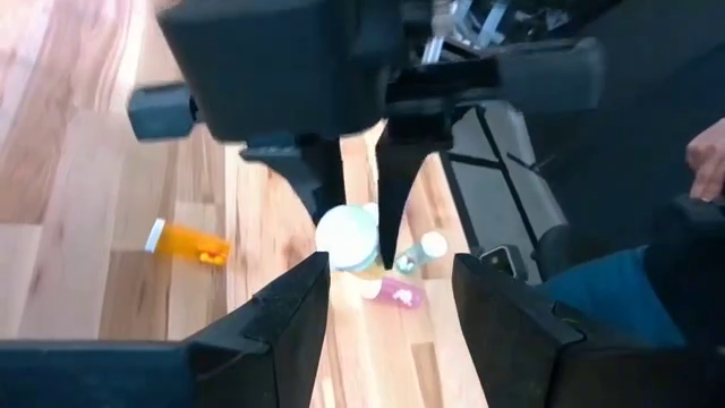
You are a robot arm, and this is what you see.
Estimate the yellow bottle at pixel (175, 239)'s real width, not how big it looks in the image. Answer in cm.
2.6

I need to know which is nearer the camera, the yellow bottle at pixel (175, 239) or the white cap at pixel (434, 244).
yellow bottle

